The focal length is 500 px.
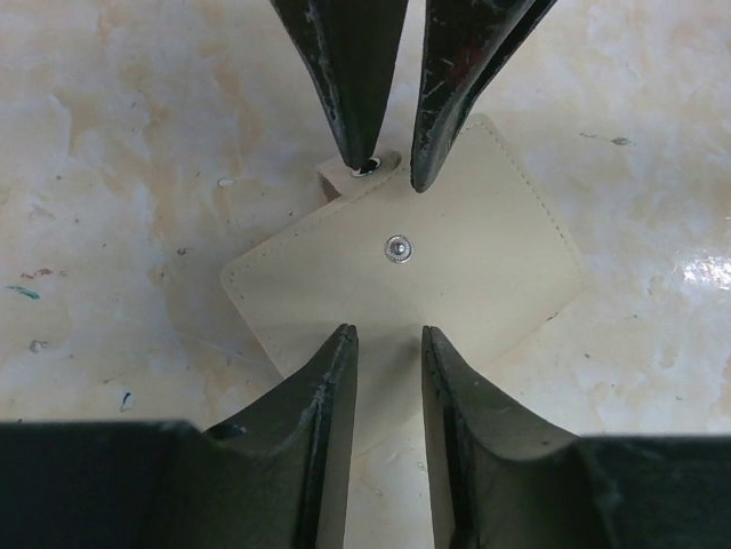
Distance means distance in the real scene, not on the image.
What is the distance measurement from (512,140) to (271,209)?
0.10 m

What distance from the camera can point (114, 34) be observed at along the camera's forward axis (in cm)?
19.8

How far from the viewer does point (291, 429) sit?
7.5cm

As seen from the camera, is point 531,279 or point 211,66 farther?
point 211,66

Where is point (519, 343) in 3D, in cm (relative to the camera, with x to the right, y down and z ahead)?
(5.8, 2.6, 18.4)

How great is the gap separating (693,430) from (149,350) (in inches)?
8.02

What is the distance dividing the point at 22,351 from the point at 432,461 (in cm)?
14.3

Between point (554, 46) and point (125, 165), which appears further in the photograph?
point (554, 46)

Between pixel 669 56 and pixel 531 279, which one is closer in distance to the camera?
pixel 531 279

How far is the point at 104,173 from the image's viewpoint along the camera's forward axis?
186 millimetres

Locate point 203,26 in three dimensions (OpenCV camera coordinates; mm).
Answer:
(-65, -100, 201)

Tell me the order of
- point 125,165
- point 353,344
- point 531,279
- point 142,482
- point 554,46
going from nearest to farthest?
point 142,482 < point 353,344 < point 531,279 < point 125,165 < point 554,46

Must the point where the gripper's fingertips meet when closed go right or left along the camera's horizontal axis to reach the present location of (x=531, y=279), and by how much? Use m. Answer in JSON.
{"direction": "right", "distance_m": 0.050}

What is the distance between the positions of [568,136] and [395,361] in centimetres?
12.4

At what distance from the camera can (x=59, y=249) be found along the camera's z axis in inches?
7.04

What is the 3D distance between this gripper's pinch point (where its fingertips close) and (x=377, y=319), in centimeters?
1.0

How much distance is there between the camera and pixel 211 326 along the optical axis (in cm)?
17.7

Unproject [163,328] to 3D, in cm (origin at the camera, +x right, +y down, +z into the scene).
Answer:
(-7.0, 1.9, 17.6)

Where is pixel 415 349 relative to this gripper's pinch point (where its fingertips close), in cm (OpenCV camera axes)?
(0.9, 0.5, 1.0)

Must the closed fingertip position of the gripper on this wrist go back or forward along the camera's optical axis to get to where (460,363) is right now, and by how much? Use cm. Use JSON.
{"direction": "back", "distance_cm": 3.7}

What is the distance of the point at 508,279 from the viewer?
0.17m

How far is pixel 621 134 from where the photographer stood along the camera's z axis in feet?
0.68

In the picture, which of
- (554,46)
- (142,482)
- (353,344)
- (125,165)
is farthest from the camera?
(554,46)

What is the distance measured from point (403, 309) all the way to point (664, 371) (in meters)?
0.11

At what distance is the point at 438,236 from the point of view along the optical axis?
6.41 inches

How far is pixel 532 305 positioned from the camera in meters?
0.17

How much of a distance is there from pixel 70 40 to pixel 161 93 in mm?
42
